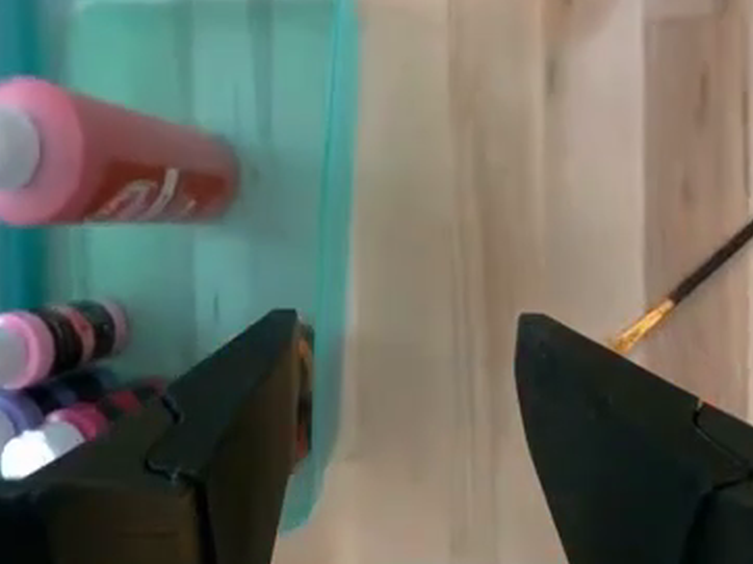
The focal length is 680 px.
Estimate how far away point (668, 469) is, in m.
0.065
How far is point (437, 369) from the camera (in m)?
0.329
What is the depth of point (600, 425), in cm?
7.8
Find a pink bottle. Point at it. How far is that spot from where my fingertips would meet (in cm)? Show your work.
Where the fingertips would meet: at (412, 356), depth: about 11.0 cm
Pink bottle: at (78, 169), depth: about 22.4 cm
Forward = object depth - fingertip depth = 22.4 - 11.0 = 11.4 cm
Right of the fingertips: about -10.1 cm
Down from the fingertips: about -4.2 cm
Total distance = sqrt(forward^2 + right^2 + down^2) = sqrt(11.4^2 + (-10.1)^2 + (-4.2)^2) = 15.8 cm
